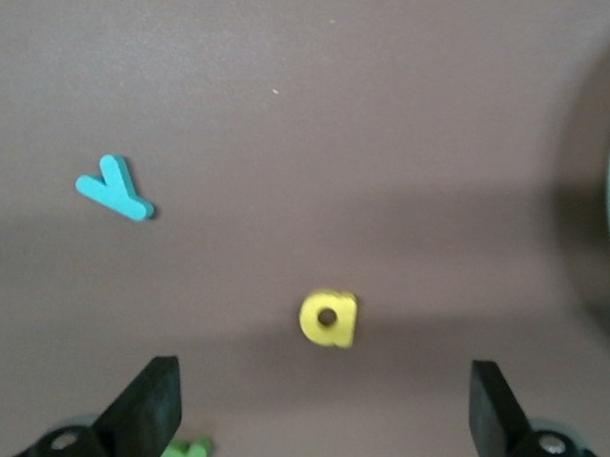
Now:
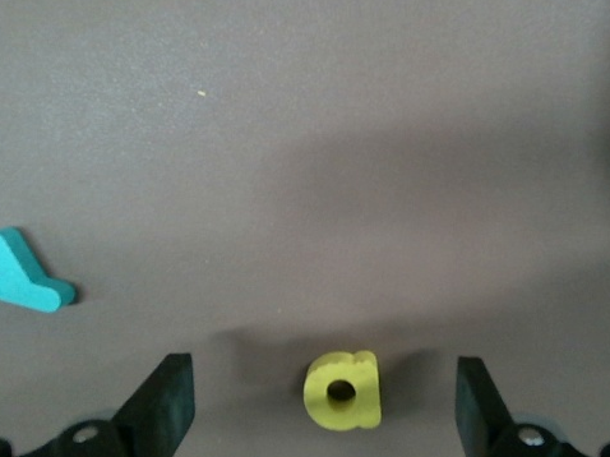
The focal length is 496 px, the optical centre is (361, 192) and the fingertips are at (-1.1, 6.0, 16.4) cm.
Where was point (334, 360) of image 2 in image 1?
[326, 293]
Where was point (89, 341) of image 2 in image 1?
[157, 247]
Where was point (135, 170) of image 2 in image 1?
[217, 134]
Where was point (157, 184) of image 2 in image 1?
[230, 148]
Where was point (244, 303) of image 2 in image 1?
[271, 241]
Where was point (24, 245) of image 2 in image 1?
[127, 170]
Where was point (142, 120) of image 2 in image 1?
[229, 101]
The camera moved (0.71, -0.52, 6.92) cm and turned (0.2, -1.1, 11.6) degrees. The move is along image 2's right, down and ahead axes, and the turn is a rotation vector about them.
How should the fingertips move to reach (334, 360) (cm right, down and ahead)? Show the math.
In image 1: (326, 293)
Lens distortion: small
Without the rotation = (326, 293) rotated by (-0.2, 1.1, -11.6) degrees = (357, 299)
Disparity in y = 299 - 360 = -61 px
Pixels from centre = 299 - 192 = 107 px
Depth = (focal length × move down - pixels from centre × move ahead) / disparity = (496 × (-0.52) - 107 × 6.92) / (-61) = (-257.92 - 740.44) / (-61) = -998.36 / (-61) = 16.4 cm
Right of the camera = (x - centre x) × depth / focal length = (334 - 361) × 16.4 / 496 = -0.9 cm
Down from the camera = (y - centre y) × depth / focal length = (360 - 192) × 16.4 / 496 = 5.6 cm
Offset = (right, down, depth) - fingertips = (-0.9, 5.6, 16.4) - (-1.1, 6.0, 16.4) = (0.2, -0.4, 0.0) cm
Would closing now pinch that exact spot? yes
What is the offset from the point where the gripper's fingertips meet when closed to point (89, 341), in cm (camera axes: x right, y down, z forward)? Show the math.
In image 1: (157, 247)
Lens distortion: small
Without the rotation = (157, 247) rotated by (-0.2, 1.1, -11.6) degrees = (183, 287)
Disparity in x = 183 - 89 = 94 px
Pixels from centre = 183 - 361 = -178 px
Depth = (focal length × move right - pixels from centre × move ahead) / disparity = (496 × 0.71 - (-178) × 6.92) / 94 = (352.16 - (-1231.76)) / 94 = 1583.92 / 94 = 16.9 cm
Right of the camera = (x - centre x) × depth / focal length = (89 - 361) × 16.9 / 496 = -9.3 cm
Down from the camera = (y - centre y) × depth / focal length = (341 - 192) × 16.9 / 496 = 5.1 cm
Offset = (right, down, depth) - fingertips = (-9.3, 5.1, 16.9) - (-1.1, 6.0, 16.4) = (-8.2, -0.9, 0.5) cm
Would closing now pinch that exact spot? no
